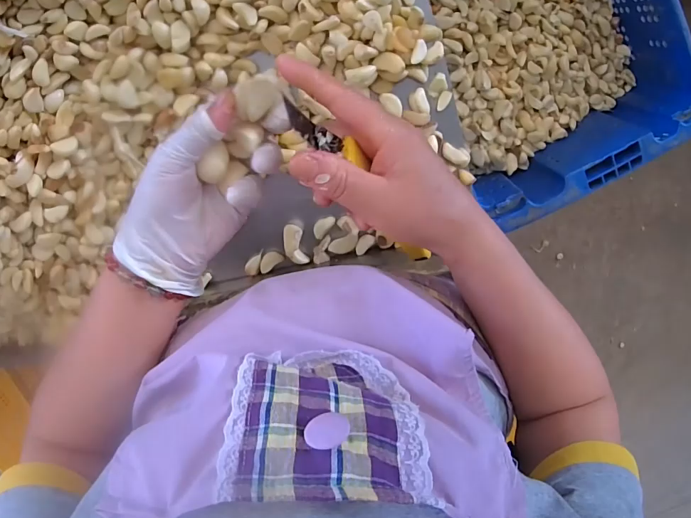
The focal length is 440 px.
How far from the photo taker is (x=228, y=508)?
0.17 metres

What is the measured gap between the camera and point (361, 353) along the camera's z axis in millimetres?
253

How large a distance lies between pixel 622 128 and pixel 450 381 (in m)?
0.44

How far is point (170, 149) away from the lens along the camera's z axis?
0.24 m

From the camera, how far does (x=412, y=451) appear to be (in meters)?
0.18

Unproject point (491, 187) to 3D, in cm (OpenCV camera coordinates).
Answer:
(18.2, -8.9, 51.7)

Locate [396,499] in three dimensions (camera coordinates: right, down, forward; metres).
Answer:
(0.022, 0.090, 0.148)

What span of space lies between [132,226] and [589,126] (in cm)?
57.0

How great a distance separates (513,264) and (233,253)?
27.3cm

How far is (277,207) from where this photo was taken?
0.43 meters

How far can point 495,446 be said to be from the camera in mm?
202

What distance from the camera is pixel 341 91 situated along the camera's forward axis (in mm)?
232

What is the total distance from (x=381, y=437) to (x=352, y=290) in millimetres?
118

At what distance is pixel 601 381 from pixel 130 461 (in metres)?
0.33

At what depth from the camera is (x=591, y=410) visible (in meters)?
0.29

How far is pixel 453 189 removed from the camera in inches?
9.84

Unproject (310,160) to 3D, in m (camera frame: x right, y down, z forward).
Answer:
(-0.018, -0.052, 0.227)
